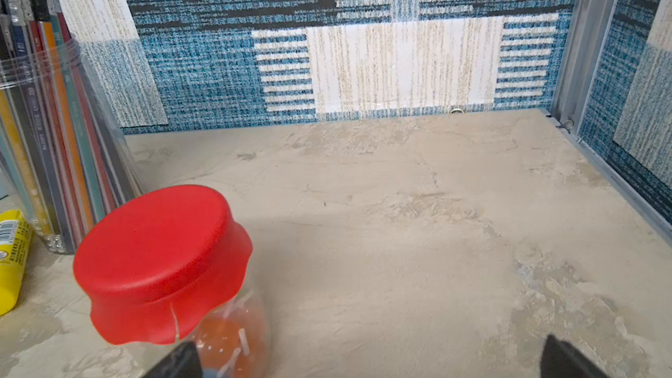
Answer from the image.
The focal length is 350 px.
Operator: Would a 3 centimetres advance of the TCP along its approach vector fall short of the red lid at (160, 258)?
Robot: Yes.
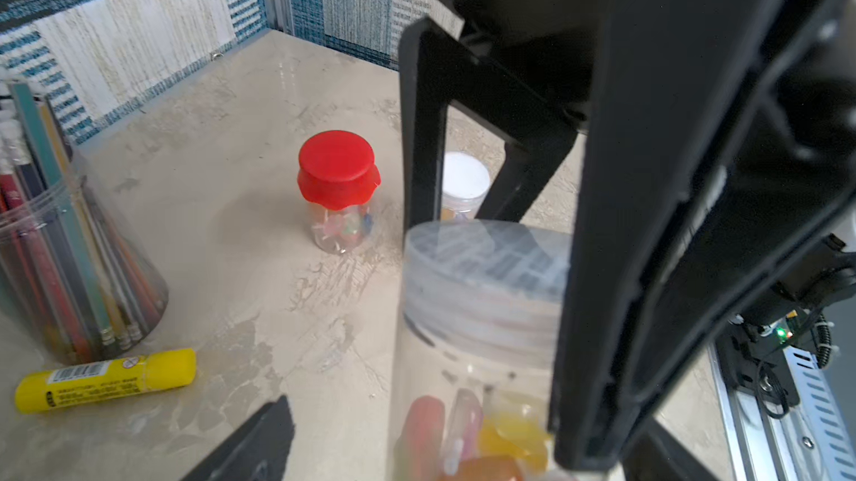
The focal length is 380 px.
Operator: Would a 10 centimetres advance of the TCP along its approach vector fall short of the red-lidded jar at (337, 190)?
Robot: Yes.
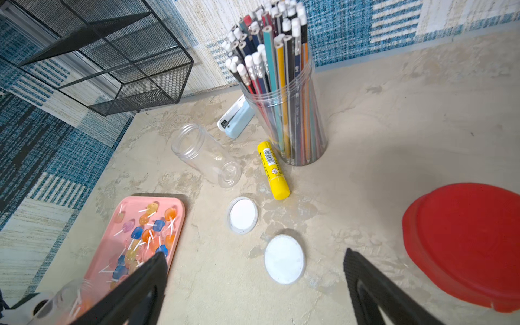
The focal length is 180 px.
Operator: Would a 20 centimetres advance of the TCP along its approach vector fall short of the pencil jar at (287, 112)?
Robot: No.
